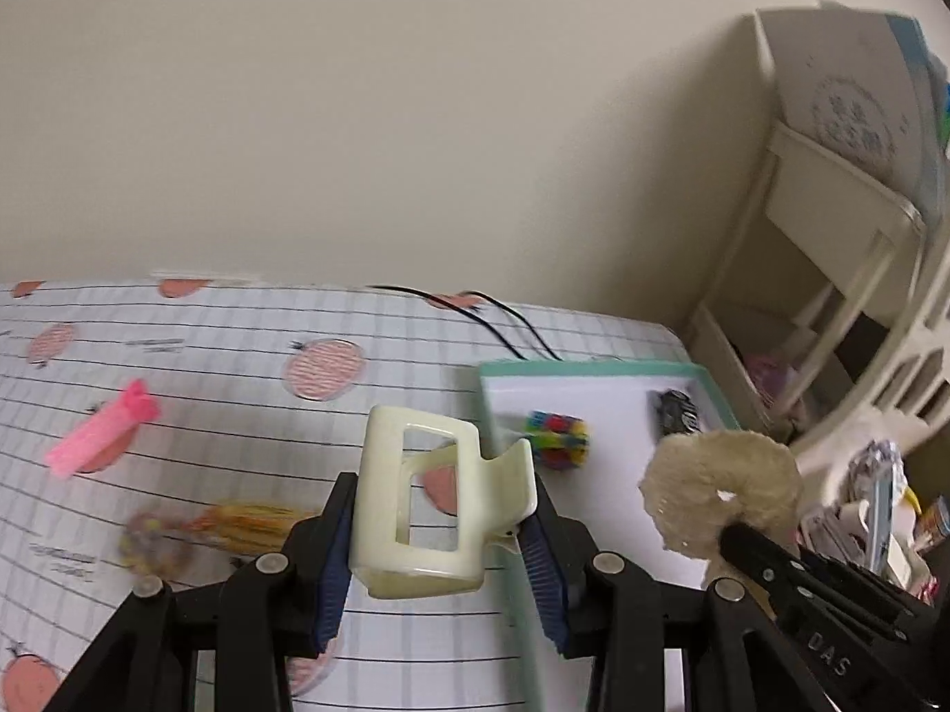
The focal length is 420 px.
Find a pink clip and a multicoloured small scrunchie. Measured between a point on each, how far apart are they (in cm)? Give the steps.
Pink clip: at (102, 430), depth ≈ 24.1 cm
Multicoloured small scrunchie: at (557, 440), depth ≈ 26.7 cm
Offset across the image ≈ 32.6 cm
Depth offset = 26.7 - 24.1 = 2.6 cm
Straight-line distance = √(offset across the image² + depth offset²) = √(32.6² + 2.6²) = 32.7 cm
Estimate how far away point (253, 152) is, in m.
0.365
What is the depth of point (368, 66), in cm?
31.1
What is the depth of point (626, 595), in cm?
6.6
